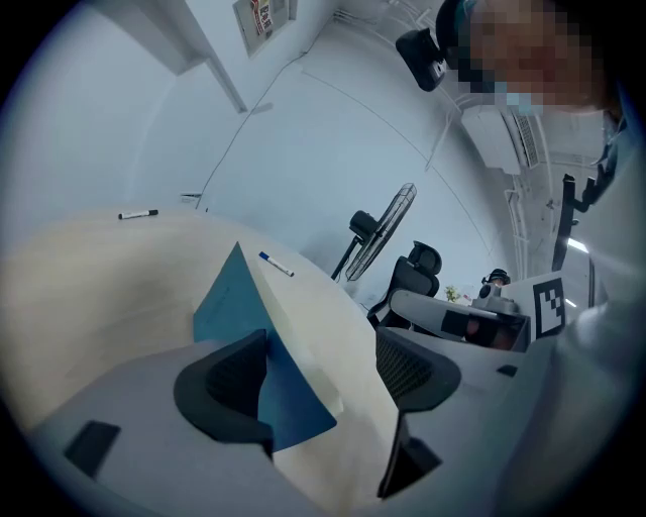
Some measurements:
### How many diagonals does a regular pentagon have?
A regular pentagon has five diagonals.

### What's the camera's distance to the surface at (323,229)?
Looks like 5.1 feet.

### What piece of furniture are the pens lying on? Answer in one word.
Table

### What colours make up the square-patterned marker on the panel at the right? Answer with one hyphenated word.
Black-and-white

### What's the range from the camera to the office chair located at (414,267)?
I'd say 3.5 feet.

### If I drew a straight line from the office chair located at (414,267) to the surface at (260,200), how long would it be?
Approximately 4.7 feet.

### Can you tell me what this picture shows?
A fisheye view of a white-walled room shows a pale table with two pens and a blue folded object on it, with a fan, a black office chair and a person with a blurred face nearby.

